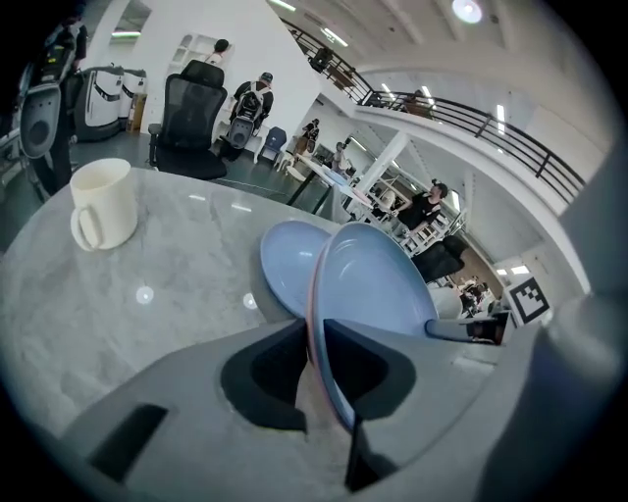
(1) farther from camera: pixel 274,266 than pixel 213,277?
Solution: Yes
(2) Find which of pixel 273,229 and pixel 447,263 lies farther from the camera.
Solution: Pixel 447,263
(3) From pixel 213,277, how far is pixel 274,266?
Solution: Around 95 mm
(4) am i right that pixel 229,182 is further from camera than pixel 280,314
Solution: Yes
(5) What's the depth to pixel 375,172?
Solution: Around 3175 mm
(6) How much distance lies between pixel 280,314 and pixel 447,263, point to point?
Solution: Around 1604 mm
